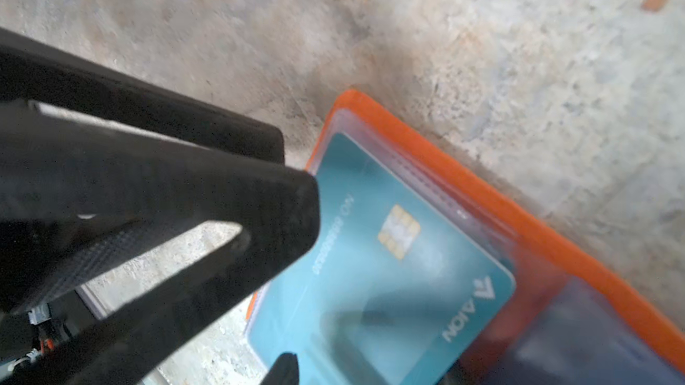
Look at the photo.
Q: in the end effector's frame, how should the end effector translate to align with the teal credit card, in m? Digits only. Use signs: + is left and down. -0.006, -0.018
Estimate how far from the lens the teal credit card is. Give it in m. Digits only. 0.090
